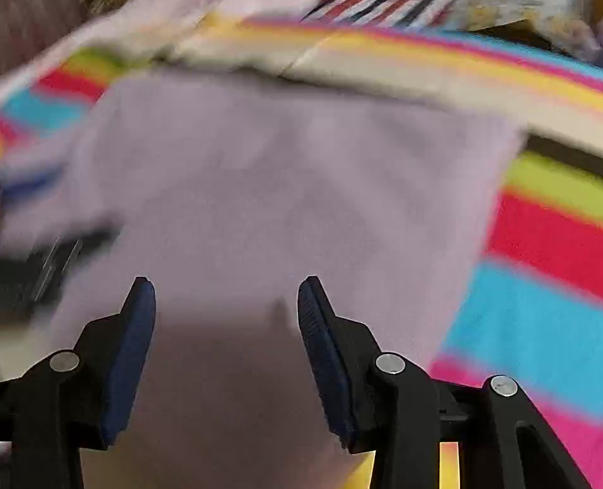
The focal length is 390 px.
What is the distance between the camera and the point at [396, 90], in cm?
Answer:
34.5 cm
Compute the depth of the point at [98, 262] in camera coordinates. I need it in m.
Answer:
0.190 m
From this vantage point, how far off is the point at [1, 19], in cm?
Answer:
128.7 cm
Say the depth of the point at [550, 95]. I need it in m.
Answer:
0.316 m
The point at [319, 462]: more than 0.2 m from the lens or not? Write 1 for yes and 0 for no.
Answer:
0
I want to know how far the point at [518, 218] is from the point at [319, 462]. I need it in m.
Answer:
0.185 m
